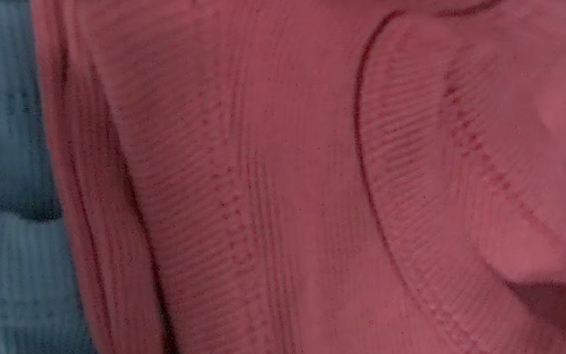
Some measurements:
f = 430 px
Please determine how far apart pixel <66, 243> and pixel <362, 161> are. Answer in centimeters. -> 6.3
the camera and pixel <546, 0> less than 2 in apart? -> No.
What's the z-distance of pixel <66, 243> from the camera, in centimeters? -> 7.0
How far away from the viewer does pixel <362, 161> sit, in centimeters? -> 9.9
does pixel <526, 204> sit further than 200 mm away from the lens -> No.
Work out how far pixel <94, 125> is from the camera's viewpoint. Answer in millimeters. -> 68
